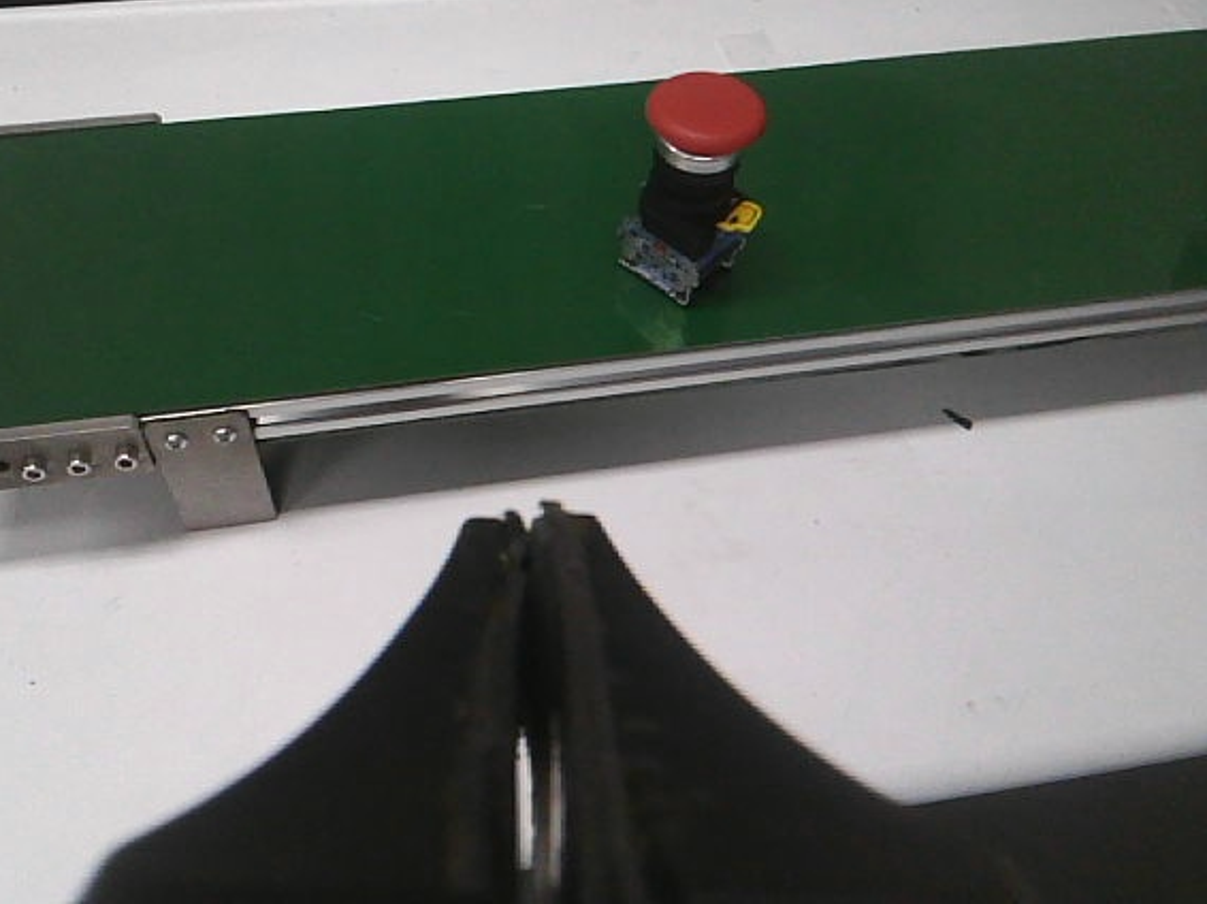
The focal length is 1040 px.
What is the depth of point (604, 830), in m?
0.066
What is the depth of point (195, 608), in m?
0.375
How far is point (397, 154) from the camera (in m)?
0.427
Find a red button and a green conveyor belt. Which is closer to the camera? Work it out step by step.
Red button: pixel (704, 114), depth ≈ 33.8 cm
Green conveyor belt: pixel (182, 265), depth ≈ 38.5 cm
Compare the depths: 33.8 < 38.5
Closer to the camera: red button
